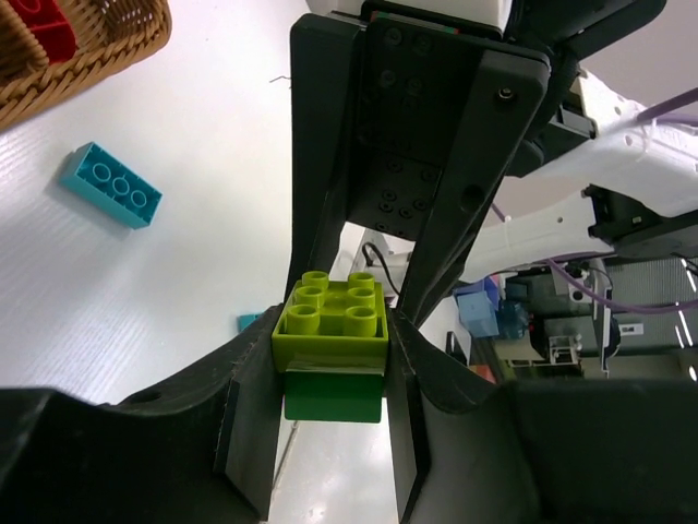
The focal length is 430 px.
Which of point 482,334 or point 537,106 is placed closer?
point 537,106

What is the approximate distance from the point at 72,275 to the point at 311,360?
10.09 inches

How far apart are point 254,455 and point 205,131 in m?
0.396

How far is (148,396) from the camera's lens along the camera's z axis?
0.073m

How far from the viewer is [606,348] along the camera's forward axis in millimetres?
841

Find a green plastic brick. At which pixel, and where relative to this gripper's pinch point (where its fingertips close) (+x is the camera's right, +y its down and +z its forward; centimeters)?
[333, 395], offset (0.1, 2.1, -2.4)

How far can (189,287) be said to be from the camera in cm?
38.3

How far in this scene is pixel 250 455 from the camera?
0.092m

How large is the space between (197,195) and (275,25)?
0.305 meters

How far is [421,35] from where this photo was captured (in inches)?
5.39

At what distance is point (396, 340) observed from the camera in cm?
11.2

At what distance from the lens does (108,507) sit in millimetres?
45

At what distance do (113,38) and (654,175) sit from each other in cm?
43.2

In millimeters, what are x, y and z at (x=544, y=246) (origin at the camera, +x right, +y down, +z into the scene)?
(218, -19, 484)

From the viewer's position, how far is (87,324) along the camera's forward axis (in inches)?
11.82

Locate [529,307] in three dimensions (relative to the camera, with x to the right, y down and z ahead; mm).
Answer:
(2064, 524, 4985)

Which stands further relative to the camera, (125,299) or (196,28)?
(196,28)

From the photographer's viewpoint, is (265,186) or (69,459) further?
(265,186)
